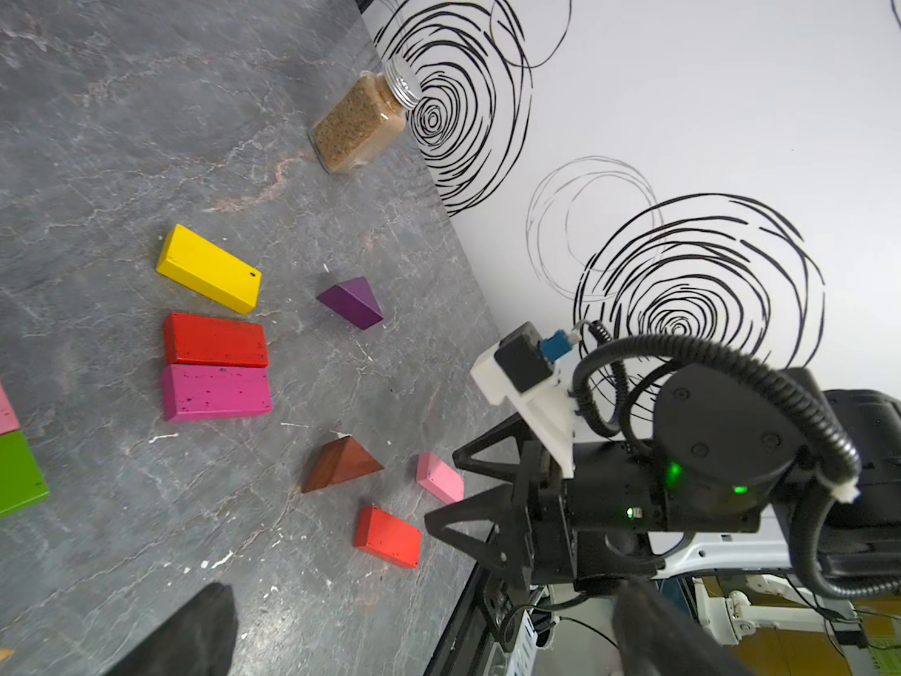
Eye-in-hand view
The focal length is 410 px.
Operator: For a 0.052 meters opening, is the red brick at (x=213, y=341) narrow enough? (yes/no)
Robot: Yes
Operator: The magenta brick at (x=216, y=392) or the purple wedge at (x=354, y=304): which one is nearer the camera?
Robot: The magenta brick
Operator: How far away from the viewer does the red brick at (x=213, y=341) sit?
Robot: 25.6 centimeters
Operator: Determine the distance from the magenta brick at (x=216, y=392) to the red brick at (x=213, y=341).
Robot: 3.2 centimeters
